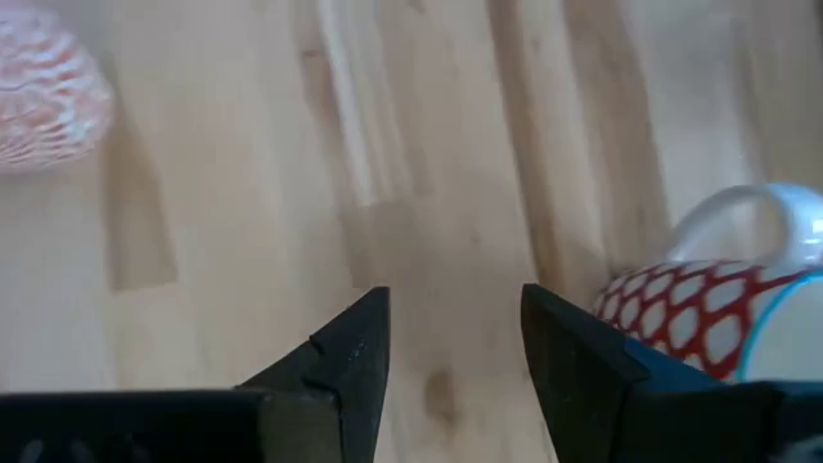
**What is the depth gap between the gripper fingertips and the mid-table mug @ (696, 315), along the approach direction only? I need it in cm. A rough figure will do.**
approximately 4 cm

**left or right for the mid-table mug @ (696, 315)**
right

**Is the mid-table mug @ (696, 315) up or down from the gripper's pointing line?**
down

